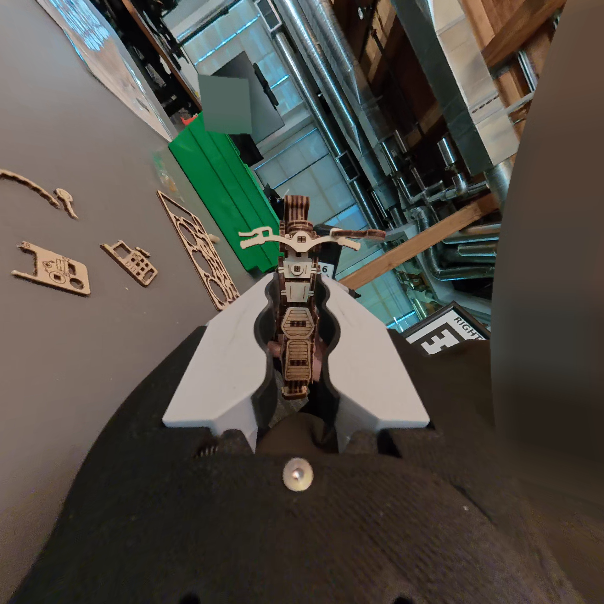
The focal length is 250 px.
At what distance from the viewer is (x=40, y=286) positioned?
0.123m

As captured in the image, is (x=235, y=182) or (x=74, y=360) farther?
(x=235, y=182)

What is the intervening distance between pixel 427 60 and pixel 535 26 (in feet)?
2.541

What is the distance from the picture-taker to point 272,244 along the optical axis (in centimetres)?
47.8

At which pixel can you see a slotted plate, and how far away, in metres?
[55,274], 0.130 metres

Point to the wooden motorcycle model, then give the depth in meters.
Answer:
[297,327], 0.144 meters

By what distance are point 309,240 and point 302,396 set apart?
9.0 cm

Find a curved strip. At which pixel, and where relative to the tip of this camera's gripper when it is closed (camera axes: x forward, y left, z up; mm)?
[29,186], offset (-6, 157, 52)

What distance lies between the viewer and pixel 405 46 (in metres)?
3.107

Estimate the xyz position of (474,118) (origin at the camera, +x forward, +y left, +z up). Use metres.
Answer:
(2.157, -1.466, 1.560)

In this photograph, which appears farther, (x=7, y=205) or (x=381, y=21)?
(x=381, y=21)

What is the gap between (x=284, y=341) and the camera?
14.5 cm

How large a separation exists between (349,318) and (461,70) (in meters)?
3.103

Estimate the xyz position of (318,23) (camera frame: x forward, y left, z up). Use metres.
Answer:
(3.753, -0.249, 4.131)

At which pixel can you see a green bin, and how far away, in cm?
[222,196], 46.7 cm

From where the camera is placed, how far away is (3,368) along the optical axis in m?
0.095

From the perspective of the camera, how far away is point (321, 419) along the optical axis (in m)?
0.343

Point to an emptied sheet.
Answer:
(202, 254)

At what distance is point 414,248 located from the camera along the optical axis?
285.3 cm

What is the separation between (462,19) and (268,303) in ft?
10.962

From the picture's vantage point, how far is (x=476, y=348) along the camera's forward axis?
1.012 feet

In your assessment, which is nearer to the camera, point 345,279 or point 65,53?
point 65,53
